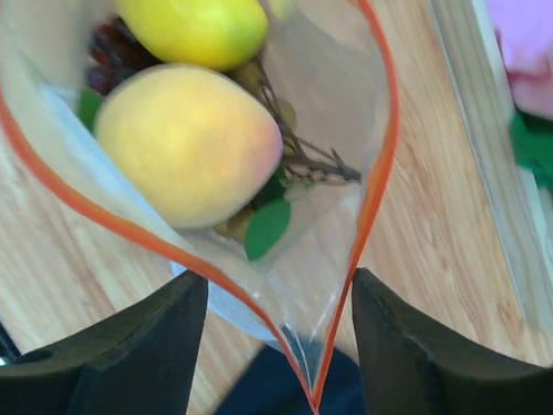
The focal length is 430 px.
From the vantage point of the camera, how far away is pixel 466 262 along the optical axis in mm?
455

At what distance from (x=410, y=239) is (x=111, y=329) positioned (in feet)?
1.24

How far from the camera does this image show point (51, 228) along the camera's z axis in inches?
12.74

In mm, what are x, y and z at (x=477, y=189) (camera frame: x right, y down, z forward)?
(216, -19, 454)

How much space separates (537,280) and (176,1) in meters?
0.44

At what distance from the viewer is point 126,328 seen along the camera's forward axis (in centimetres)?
9.1

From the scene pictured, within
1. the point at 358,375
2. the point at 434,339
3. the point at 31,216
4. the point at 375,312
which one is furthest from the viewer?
the point at 358,375

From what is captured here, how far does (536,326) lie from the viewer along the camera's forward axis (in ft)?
1.55

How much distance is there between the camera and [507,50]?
39.4cm

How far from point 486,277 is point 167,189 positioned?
401mm

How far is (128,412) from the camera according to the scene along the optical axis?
8.1 centimetres

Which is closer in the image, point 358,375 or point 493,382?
point 493,382

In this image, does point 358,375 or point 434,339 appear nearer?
point 434,339

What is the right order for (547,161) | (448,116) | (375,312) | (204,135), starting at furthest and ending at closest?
(448,116) → (547,161) → (204,135) → (375,312)

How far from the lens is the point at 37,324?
0.32 meters

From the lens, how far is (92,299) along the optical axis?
33.5 cm

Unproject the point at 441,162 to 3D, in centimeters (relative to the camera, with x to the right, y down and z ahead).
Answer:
(16.9, -4.5, 43.7)

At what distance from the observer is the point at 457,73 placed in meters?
0.42

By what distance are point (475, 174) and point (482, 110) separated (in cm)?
7.0

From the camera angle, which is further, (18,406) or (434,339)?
(434,339)

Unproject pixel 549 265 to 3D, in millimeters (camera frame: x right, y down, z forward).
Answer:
(279, 59, 425)

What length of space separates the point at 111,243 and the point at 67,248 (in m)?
0.03

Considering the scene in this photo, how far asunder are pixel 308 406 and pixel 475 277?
0.787 ft
